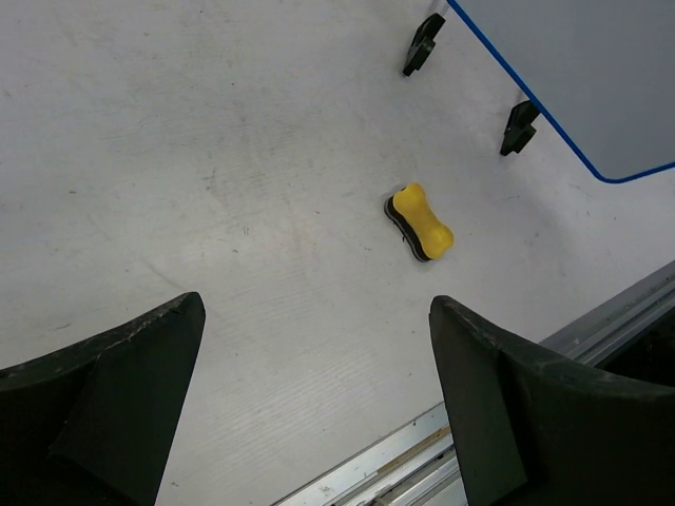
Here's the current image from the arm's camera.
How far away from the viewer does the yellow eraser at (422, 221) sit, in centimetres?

~39 centimetres

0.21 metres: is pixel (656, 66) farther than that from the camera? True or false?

True

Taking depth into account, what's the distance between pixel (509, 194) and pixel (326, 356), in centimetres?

~28 centimetres

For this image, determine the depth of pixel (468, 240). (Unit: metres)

~0.43 metres

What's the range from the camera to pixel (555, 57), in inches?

~14 inches

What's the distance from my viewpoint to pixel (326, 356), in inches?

~14 inches

